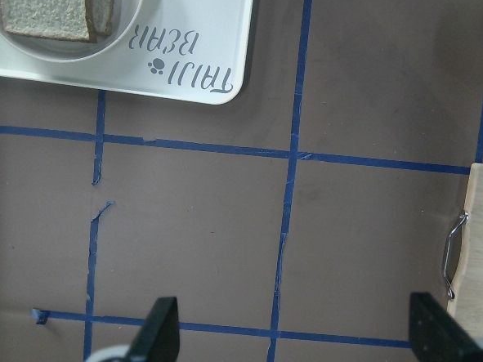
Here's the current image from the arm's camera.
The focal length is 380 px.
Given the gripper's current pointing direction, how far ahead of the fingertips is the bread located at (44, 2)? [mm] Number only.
291
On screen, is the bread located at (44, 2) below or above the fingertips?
above
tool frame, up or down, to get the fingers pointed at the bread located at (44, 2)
up
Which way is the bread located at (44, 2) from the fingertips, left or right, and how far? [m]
left 0.260
